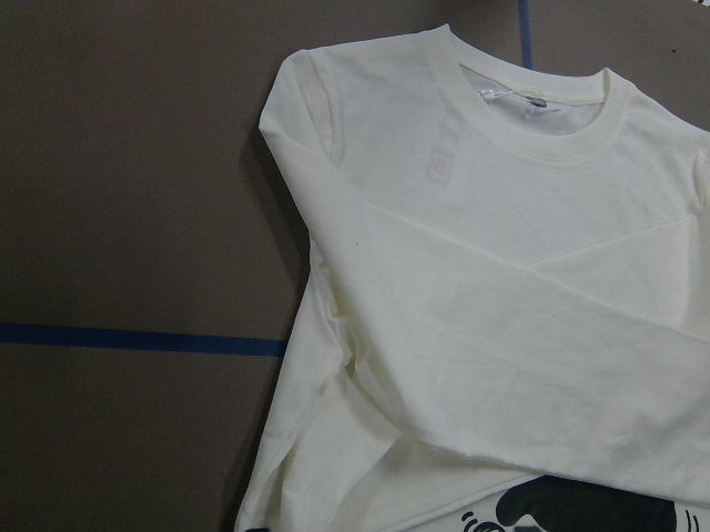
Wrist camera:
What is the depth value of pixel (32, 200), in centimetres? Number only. 28.4
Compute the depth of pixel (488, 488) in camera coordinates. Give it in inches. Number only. 12.8
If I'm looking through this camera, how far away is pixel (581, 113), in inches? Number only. 17.7
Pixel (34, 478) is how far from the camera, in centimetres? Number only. 25.0
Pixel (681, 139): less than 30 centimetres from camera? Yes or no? no
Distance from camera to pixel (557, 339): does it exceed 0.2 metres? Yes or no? yes
